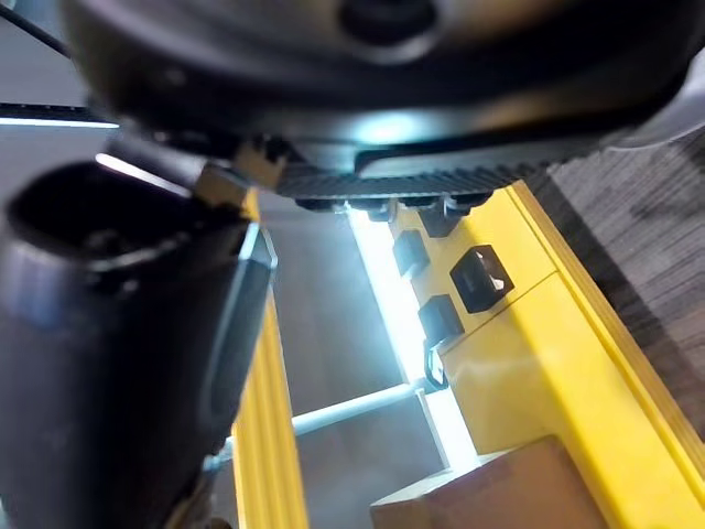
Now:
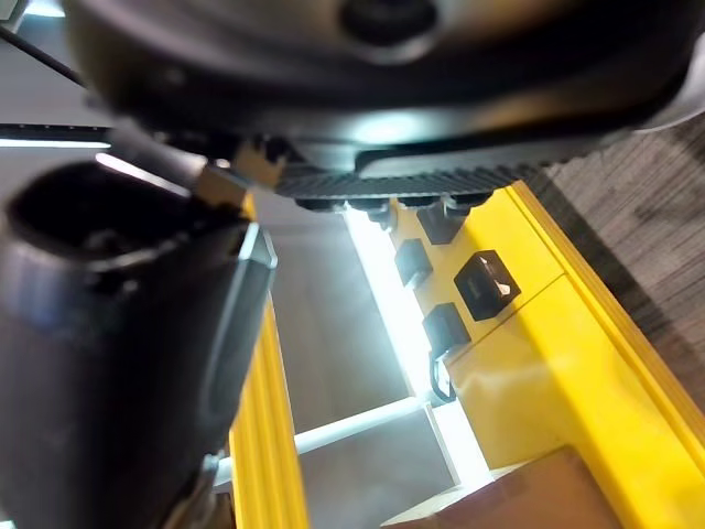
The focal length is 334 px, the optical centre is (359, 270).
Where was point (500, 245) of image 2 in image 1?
[497, 241]
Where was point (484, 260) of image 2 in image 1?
[479, 255]
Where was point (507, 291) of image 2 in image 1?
[501, 286]
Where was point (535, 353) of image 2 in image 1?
[526, 346]
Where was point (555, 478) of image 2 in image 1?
[538, 465]
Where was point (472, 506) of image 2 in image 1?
[458, 489]
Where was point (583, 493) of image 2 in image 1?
[564, 479]
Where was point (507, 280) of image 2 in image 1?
[501, 275]
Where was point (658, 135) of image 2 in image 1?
[656, 136]
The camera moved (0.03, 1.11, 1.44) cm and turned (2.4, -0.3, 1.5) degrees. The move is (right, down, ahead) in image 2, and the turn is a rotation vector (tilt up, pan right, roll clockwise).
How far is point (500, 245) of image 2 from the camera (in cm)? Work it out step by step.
In image 1: (497, 241)
Lens distortion: small
Corrected for the turn = (497, 241) rotated by (-2.4, 0.3, -1.5) degrees = (498, 251)
Parallax in y = 251 - 245 = 6 px, too small to triangulate
Depth ~ 69.6 cm
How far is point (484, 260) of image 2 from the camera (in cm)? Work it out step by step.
In image 1: (479, 255)
Lens distortion: small
Corrected for the turn = (479, 255) rotated by (-2.4, 0.3, -1.5) degrees = (481, 266)
Parallax in y = 266 - 260 = 6 px, too small to triangulate
Depth ~ 68.0 cm
